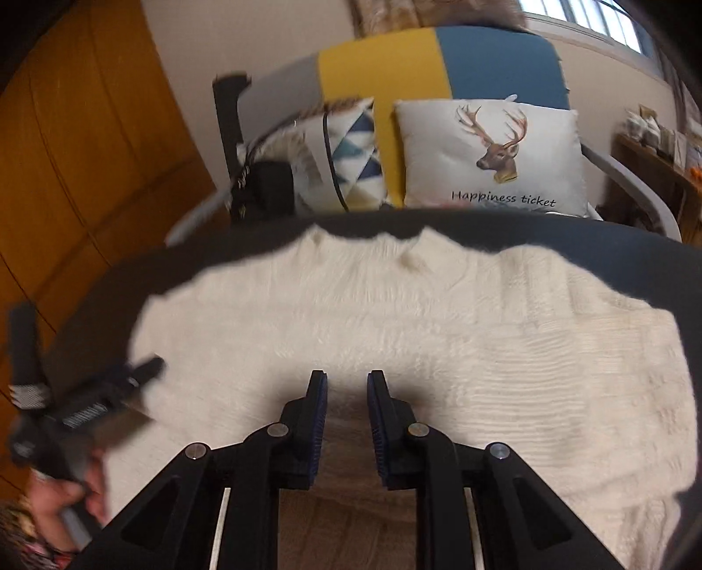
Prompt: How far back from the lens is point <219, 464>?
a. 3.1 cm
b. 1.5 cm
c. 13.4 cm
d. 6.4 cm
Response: d

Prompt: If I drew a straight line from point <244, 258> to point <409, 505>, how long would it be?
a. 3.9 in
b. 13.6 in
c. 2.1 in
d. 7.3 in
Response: b

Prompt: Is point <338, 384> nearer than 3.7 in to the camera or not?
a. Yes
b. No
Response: b

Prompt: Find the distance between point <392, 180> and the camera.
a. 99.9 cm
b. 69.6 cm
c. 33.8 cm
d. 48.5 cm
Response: b

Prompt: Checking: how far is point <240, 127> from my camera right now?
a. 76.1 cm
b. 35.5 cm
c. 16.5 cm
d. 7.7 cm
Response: a

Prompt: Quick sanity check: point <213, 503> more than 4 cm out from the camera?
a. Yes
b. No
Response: a

